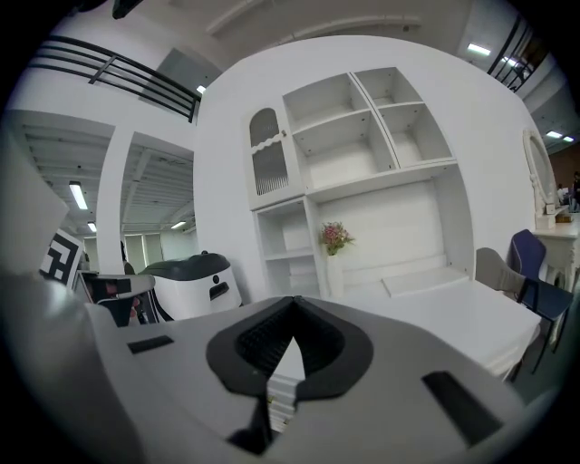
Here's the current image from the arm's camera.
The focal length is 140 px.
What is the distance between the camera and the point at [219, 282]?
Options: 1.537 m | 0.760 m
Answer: 0.760 m
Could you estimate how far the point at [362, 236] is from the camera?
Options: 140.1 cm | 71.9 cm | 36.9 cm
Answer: 71.9 cm
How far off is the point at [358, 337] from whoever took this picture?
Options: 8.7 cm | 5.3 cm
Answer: 5.3 cm
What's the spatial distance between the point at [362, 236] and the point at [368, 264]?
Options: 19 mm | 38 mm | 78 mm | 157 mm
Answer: 157 mm
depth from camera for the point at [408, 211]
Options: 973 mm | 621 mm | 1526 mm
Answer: 621 mm
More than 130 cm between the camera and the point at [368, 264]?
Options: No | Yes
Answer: No
